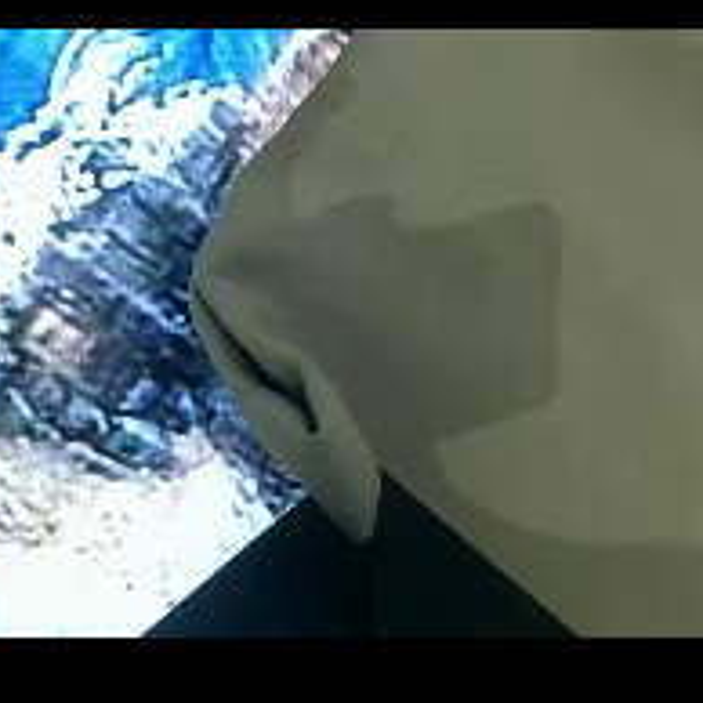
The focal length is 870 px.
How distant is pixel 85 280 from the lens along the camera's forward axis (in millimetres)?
163

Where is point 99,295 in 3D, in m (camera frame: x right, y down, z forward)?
(-0.048, -0.011, 0.164)

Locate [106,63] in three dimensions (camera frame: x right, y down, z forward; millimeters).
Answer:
(-46, -54, 162)

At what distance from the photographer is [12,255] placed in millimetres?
159

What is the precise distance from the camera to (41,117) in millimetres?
159

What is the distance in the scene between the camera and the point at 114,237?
0.540 feet

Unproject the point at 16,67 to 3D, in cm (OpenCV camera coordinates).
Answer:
(-6.1, -5.2, 15.7)

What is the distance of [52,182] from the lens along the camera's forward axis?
0.526ft

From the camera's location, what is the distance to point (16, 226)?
159 millimetres

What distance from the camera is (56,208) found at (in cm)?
16.1

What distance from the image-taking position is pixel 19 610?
164 mm

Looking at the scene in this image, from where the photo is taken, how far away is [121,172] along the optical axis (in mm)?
164
